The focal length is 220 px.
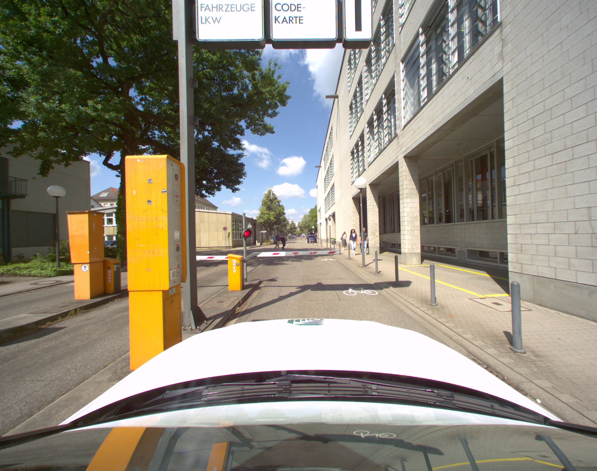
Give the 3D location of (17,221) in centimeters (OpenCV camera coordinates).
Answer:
(-1775, -76, 1389)

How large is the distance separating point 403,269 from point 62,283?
12.8 m

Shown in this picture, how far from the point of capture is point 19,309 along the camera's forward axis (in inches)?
206

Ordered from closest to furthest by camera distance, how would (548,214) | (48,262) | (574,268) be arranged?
1. (574,268)
2. (548,214)
3. (48,262)

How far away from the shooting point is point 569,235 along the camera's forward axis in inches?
147

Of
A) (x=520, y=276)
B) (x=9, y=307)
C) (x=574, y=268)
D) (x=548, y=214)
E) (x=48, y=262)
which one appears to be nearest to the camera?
(x=574, y=268)

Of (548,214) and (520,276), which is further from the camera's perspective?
(520,276)

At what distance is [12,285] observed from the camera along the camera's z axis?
1234 mm

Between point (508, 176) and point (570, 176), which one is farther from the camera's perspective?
point (508, 176)

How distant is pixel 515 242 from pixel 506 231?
11.9 inches

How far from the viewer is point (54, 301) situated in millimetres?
5730

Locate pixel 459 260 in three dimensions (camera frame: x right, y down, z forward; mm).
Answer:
(7139, 1180, 10148)

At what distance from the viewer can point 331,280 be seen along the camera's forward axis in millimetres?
7310

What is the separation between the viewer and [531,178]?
170 inches

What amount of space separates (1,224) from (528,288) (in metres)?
23.8

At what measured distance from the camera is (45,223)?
1532 cm

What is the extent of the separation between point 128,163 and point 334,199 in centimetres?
3219

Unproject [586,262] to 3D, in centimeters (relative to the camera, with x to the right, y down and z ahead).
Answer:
(445, 43, 350)

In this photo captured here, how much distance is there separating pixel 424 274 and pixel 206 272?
8382mm

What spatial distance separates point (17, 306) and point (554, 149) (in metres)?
11.9

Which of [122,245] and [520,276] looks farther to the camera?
[520,276]

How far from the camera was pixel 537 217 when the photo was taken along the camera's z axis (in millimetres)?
4236

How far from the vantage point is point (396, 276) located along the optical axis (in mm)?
6400
